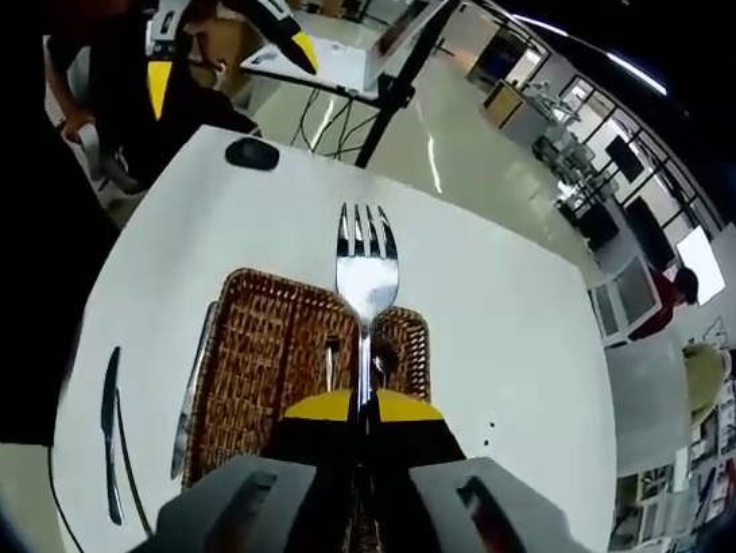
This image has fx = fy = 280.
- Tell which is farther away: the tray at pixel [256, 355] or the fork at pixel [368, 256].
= tray
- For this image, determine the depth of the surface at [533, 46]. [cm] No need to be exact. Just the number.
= 372
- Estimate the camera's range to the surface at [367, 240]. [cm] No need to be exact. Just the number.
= 14
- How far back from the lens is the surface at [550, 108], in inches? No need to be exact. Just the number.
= 149
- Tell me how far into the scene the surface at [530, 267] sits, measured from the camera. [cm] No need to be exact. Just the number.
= 65
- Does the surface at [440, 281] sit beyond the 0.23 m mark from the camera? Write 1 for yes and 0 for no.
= 1
